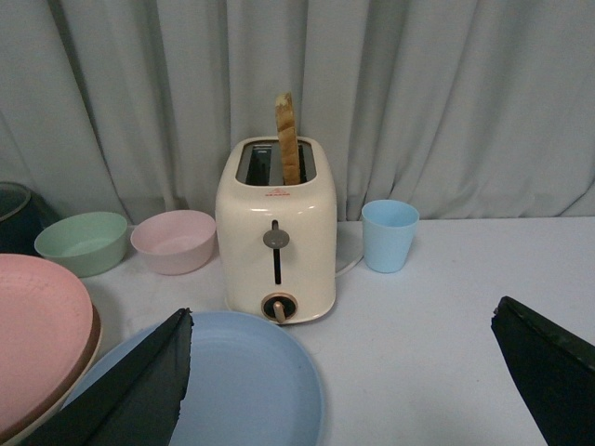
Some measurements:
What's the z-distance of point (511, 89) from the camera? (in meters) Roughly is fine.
0.51

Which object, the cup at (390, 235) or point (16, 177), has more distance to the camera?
point (16, 177)

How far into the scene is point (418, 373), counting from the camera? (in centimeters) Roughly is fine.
39

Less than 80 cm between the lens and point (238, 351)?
Yep.

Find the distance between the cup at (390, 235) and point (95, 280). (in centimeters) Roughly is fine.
41

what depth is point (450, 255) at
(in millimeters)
561

